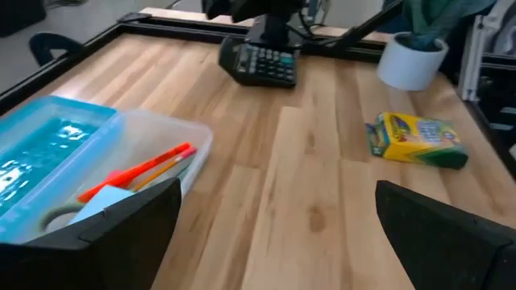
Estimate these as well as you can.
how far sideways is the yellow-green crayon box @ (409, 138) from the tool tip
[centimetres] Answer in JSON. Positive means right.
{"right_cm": 19}
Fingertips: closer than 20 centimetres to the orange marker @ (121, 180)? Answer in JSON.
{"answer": false}
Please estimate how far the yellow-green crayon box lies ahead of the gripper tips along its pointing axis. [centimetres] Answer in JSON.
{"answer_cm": 23}
